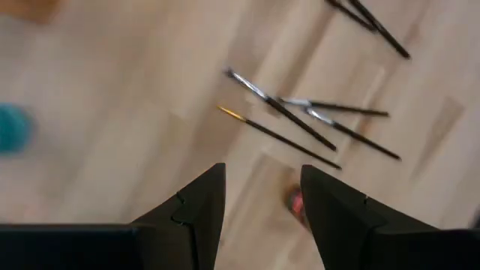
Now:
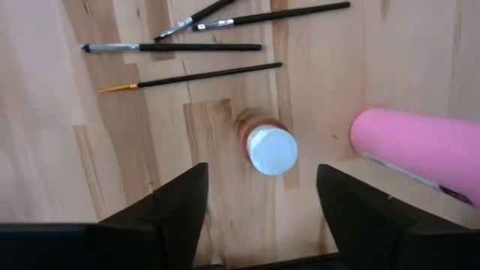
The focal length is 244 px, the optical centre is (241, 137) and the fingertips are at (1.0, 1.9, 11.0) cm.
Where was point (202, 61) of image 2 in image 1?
[295, 132]
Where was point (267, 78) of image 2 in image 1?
[326, 170]
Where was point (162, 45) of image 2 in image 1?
[279, 105]
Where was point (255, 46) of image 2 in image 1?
[332, 146]
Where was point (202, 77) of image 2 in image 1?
[287, 142]
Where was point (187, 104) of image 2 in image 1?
[264, 155]
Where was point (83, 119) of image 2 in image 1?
[184, 115]
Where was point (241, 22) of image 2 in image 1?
[334, 125]
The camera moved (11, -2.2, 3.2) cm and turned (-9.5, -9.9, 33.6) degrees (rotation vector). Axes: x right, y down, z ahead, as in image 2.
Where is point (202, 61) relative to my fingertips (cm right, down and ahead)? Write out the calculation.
Match in image 1: (295, 132)
Lens distortion: small
With the camera's turn undone = (295, 132) rotated by (9.5, 9.9, -33.6) degrees = (316, 47)
Parallax in x = 316 - 202 = 114 px
Pixels from centre = 316 - 241 = 75 px
Depth = (focal length * move right - pixels from centre * move ahead) / parallax = (244 * 11 - 75 * 3.2) / 114 = (2684 - 240) / 114 = 2444 / 114 = 21.4 cm
Right of the camera = (x - centre x) * depth / focal length = (202 - 241) * 21.4 / 244 = -3.4 cm
Down from the camera = (y - centre y) * depth / focal length = (61 - 137) * 21.4 / 244 = -6.7 cm
From the fingertips = (right, down, depth) - fingertips = (-3.4, -6.7, 21.4) - (1.0, 1.9, 11.0) = (-4.4, -8.6, 10.4) cm
If I closed now, would that point be between the fingertips? no
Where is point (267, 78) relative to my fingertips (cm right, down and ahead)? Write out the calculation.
Match in image 1: (326, 170)
Lens distortion: small
With the camera's turn undone = (326, 170) rotated by (9.5, 9.9, -33.6) degrees = (368, 63)
Parallax in x = 368 - 267 = 101 px
Pixels from centre = 368 - 241 = 127 px
Depth = (focal length * move right - pixels from centre * move ahead) / parallax = (244 * 11 - 127 * 3.2) / 101 = (2684 - 406.4) / 101 = 2277.6 / 101 = 22.6 cm
Right of the camera = (x - centre x) * depth / focal length = (267 - 241) * 22.6 / 244 = 2.4 cm
Down from the camera = (y - centre y) * depth / focal length = (78 - 137) * 22.6 / 244 = -5.5 cm
From the fingertips = (right, down, depth) - fingertips = (2.4, -5.5, 22.6) - (1.0, 1.9, 11.0) = (1.4, -7.4, 11.6) cm
If I closed now, would that point be between the fingertips? no
